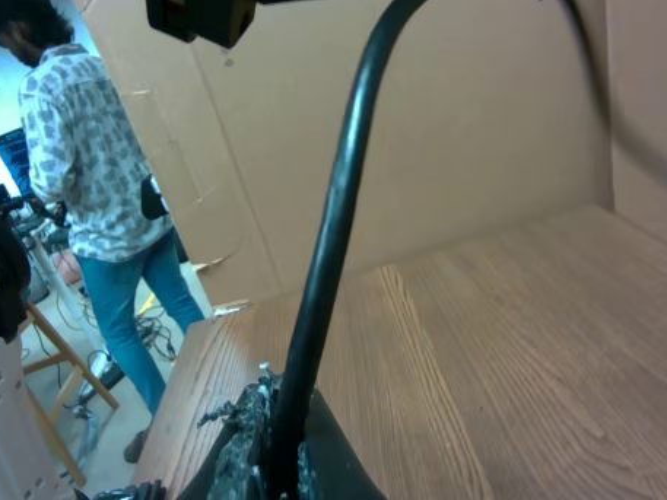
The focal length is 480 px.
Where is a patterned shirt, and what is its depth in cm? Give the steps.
Pixel: (88, 169)
Edges: (40, 61), (125, 258)
Size in pixels = sqrt((125 - 40)**2 + (258 - 61)**2) = 215 px
Actual size ~ 68.9 cm
Depth = focal length * actual size / size in pixels = 480 * 68.9 / 215 = 153.8 cm
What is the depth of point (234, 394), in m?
0.71
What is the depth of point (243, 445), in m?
0.07
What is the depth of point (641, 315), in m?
0.58
